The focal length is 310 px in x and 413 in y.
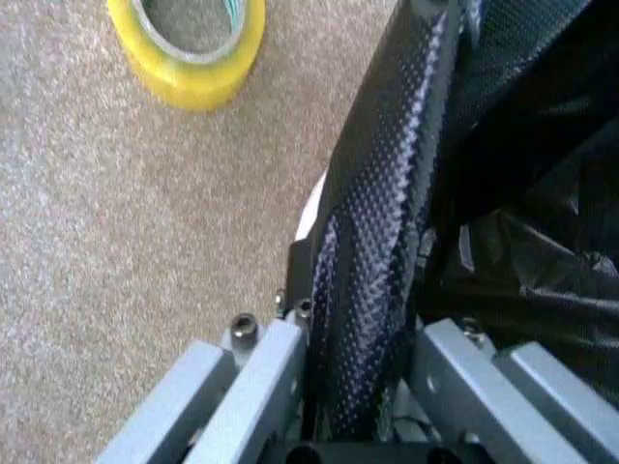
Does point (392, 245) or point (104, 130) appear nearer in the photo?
point (392, 245)

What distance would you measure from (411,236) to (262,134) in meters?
0.255

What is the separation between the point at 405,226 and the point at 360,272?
1.4 cm

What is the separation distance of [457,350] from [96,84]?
0.299 meters

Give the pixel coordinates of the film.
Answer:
[522,261]

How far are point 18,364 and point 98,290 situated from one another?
61mm

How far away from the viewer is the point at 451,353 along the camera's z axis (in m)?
0.076

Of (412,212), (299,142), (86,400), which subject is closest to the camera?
(412,212)

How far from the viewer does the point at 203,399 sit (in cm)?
7.3

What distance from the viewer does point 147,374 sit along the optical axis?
10.25 inches

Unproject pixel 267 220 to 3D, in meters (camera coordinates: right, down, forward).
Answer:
(-0.041, -0.010, 0.310)

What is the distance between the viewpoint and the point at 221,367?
8.0 centimetres

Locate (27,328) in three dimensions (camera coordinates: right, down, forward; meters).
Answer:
(-0.210, 0.052, 0.229)

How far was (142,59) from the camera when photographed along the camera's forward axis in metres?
0.238

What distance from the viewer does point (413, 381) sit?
0.293 ft

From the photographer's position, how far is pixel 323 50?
0.338m

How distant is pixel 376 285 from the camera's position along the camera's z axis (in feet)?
0.262

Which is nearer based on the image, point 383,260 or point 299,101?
point 383,260
